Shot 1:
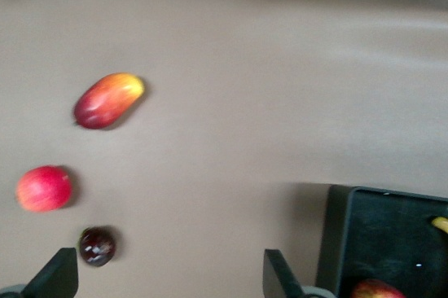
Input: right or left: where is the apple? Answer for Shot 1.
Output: left
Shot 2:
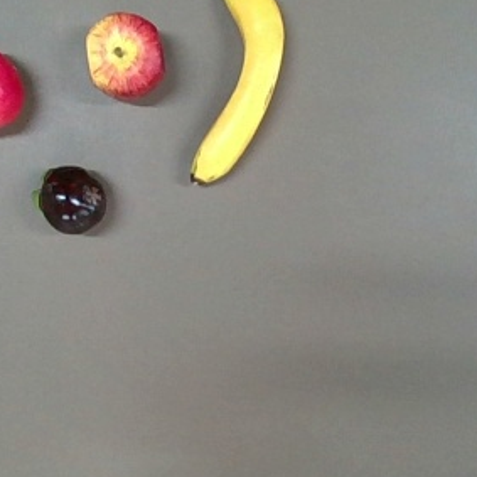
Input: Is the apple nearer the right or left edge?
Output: left
